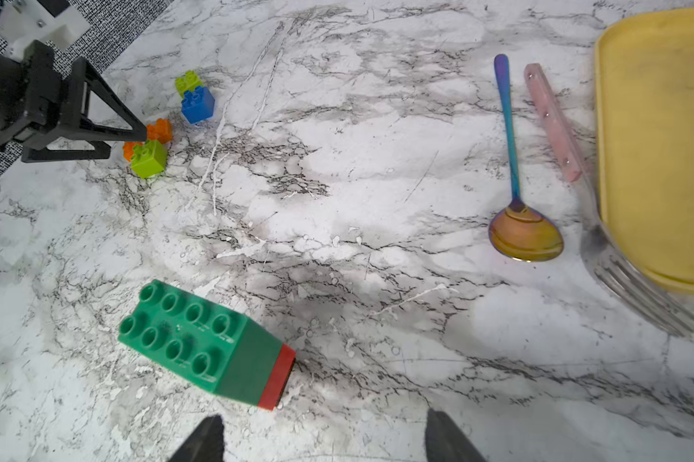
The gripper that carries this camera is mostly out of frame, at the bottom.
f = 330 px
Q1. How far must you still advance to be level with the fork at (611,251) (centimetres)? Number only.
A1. 10.1

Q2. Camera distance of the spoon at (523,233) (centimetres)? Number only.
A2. 20.3

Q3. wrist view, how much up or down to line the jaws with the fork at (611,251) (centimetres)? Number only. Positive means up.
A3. 0.7

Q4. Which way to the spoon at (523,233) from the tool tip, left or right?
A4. right

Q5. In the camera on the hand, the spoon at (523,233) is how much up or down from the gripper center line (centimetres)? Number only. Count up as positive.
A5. 0.7

